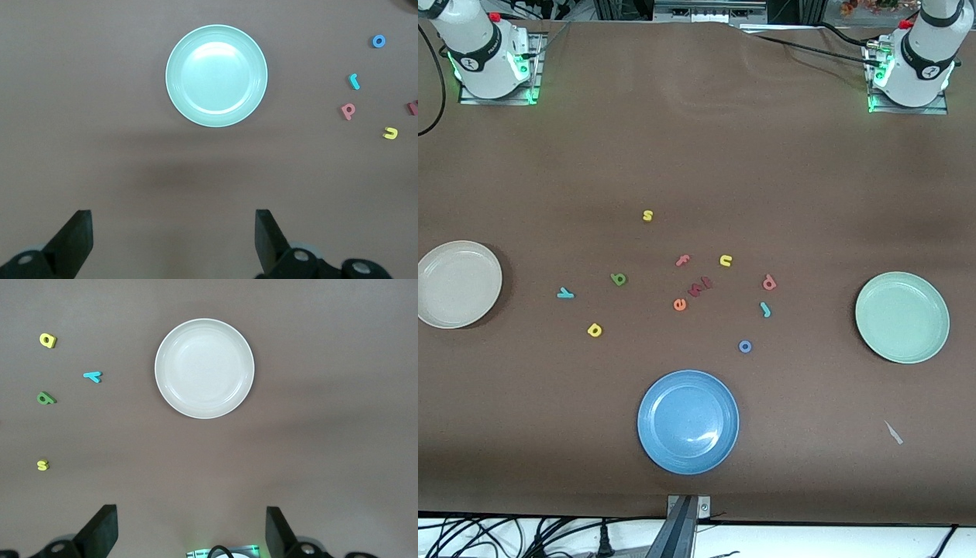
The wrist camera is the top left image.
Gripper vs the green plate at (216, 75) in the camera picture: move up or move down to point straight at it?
up

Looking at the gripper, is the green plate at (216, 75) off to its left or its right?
right

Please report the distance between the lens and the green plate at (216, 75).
21.9 in

